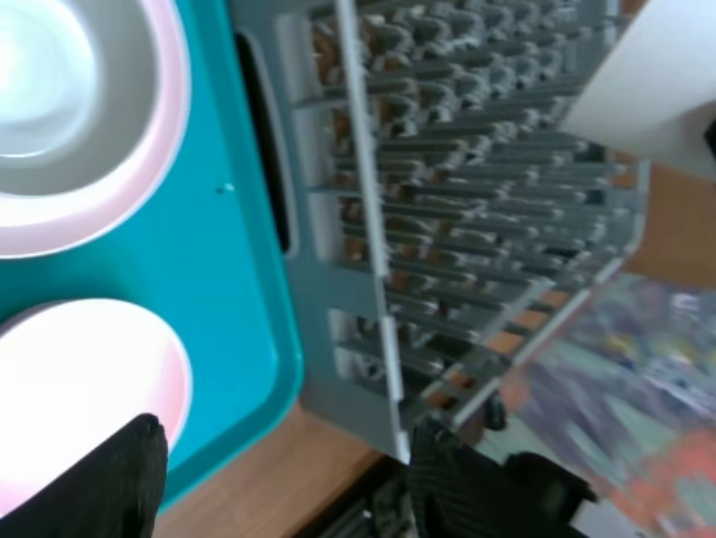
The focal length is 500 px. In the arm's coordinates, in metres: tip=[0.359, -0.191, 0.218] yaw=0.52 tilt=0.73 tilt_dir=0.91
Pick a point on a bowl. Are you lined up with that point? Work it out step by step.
Bowl: at (80, 367)
Going straight down, the gripper lands at: (18, 259)
Offset right in the image ~ 0.027 m
Offset up in the image ~ -0.068 m
Image right, in the arm's axes = (cos(yaw), sin(yaw)) = (cos(0.52), sin(0.52)) = (0.868, 0.497)
Image up, in the arm's axes = (-sin(yaw), cos(yaw)) = (-0.497, 0.868)
Move = offset right * image right + offset up * image up = 0.027 * (0.868, 0.497) + (-0.068) * (-0.497, 0.868) = (0.057, -0.046) m
Target = tip + move = (0.359, -0.191) + (0.057, -0.046) = (0.416, -0.237) m
Length of the move = sqrt(0.057**2 + (-0.046)**2) = 0.073 m
Lined up (within 0.02 m)? 0.073 >= 0.02, so no
